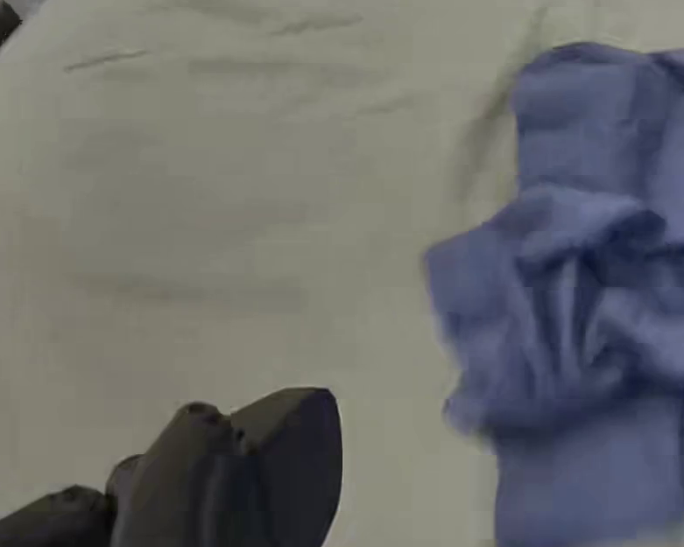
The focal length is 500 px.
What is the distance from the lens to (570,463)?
159 mm

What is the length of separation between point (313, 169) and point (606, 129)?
15.6 centimetres

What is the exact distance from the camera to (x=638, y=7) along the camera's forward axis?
0.799 feet

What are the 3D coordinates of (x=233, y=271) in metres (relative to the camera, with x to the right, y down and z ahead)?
(-0.056, 0.000, 0.259)

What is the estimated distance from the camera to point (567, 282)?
0.562ft

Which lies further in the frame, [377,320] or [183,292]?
[183,292]

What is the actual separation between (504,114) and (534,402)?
15.2 cm

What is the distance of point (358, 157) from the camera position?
10.37 inches

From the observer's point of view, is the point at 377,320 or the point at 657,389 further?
the point at 377,320

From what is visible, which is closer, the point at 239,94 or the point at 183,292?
the point at 183,292

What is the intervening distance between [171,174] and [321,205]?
121 millimetres

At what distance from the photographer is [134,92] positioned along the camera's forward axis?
394 mm

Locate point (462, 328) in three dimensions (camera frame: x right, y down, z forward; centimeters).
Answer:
(4.7, 2.3, 19.7)

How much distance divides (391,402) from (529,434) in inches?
2.20

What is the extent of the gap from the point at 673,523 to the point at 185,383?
0.701 ft

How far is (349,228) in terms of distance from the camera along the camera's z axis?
244 millimetres

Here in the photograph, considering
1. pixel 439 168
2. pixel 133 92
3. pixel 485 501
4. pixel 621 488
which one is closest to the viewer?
pixel 621 488

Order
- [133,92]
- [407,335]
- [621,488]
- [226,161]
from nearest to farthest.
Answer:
[621,488]
[407,335]
[226,161]
[133,92]

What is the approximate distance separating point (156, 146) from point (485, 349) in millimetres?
267

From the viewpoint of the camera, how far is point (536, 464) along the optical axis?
6.46 inches

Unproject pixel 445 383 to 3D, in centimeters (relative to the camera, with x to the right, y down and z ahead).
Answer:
(3.8, 4.4, 19.3)

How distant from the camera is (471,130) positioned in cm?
24.4

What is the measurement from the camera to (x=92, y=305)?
29.1 centimetres
